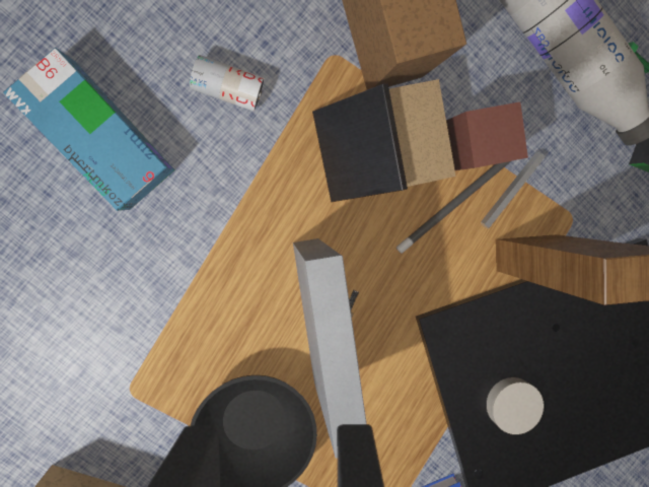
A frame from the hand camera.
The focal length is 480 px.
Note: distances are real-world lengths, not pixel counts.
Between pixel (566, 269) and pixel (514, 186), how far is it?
Roughly 10.8 cm.

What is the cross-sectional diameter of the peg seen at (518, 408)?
Roughly 4.6 cm.

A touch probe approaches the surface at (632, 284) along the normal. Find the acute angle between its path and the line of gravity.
Roughly 0 deg.

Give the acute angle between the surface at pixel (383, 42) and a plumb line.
Roughly 0 deg.

